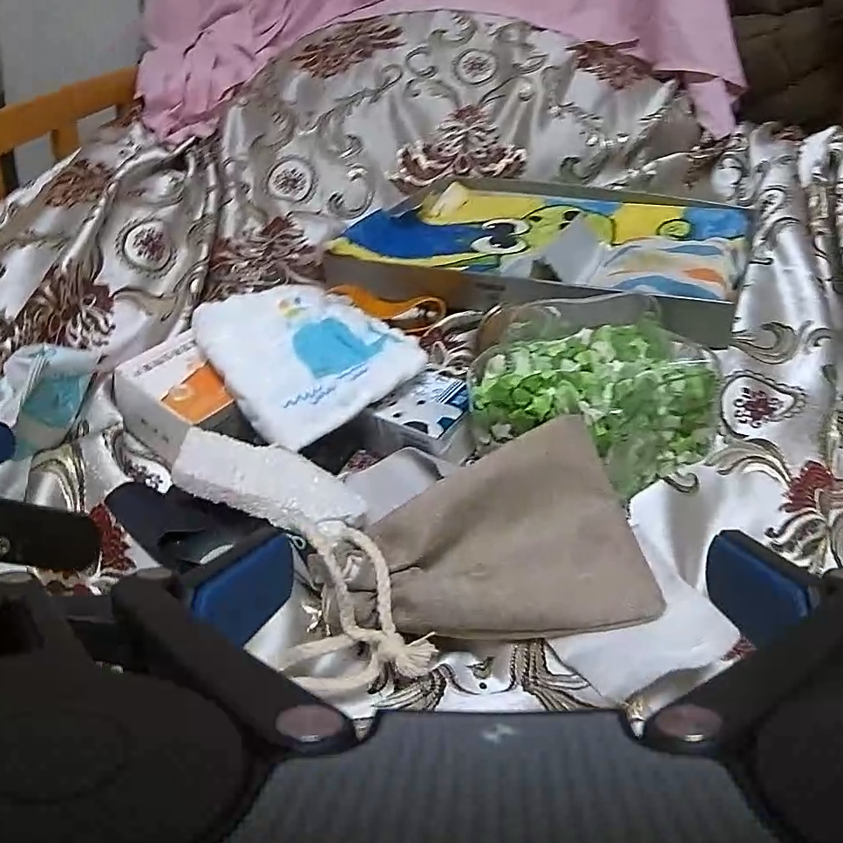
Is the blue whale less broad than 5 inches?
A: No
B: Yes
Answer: B
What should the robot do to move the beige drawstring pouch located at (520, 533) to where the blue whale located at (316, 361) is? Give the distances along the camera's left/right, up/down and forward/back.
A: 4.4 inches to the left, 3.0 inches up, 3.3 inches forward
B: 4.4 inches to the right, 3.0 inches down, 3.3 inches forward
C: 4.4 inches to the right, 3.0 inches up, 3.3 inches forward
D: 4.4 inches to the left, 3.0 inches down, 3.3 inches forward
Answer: A
